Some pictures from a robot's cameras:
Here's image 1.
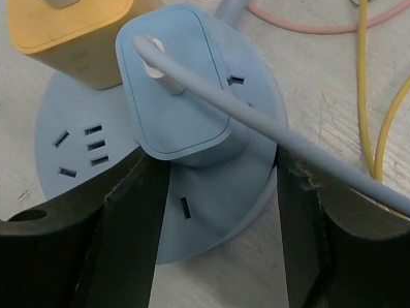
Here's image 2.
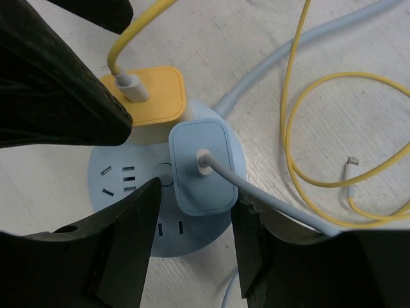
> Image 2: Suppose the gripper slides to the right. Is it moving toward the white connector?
No
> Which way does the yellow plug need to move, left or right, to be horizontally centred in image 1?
Right
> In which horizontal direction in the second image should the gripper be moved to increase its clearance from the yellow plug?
Right
